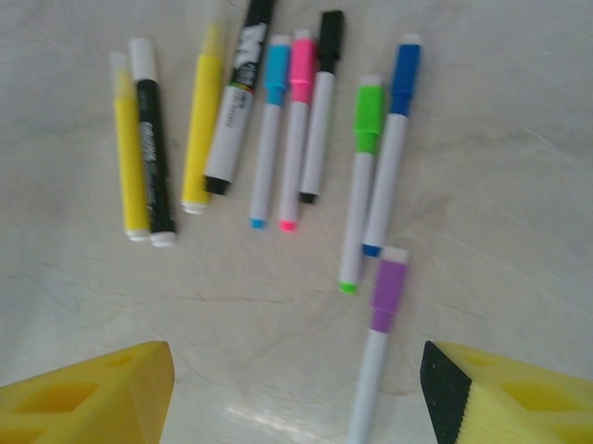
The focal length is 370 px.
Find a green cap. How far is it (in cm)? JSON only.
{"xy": [368, 116], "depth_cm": 18.6}
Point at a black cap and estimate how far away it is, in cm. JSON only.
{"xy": [330, 37], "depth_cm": 19.9}
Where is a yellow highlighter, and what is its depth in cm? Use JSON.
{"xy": [128, 158], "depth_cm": 24.3}
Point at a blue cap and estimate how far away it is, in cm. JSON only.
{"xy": [405, 79], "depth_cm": 18.0}
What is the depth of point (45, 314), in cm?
27.9
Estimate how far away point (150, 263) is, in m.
0.24
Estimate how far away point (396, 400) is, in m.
0.18
